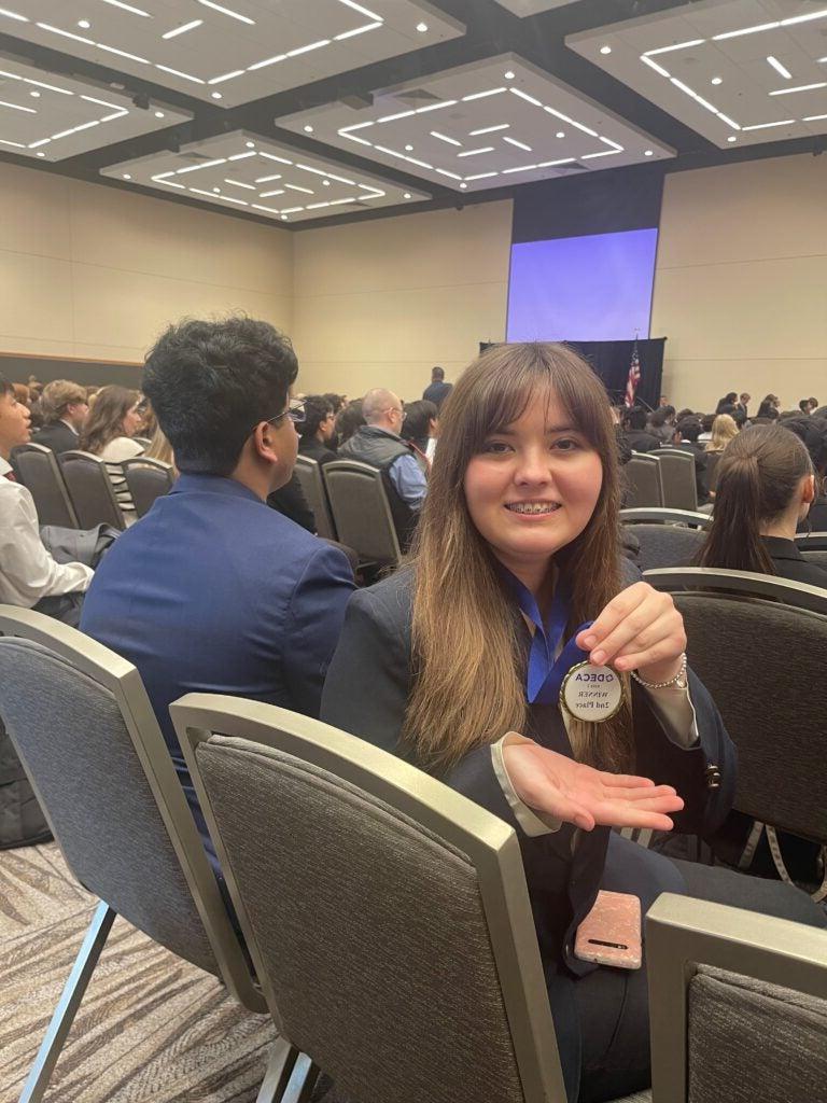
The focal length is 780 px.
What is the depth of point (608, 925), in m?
0.988
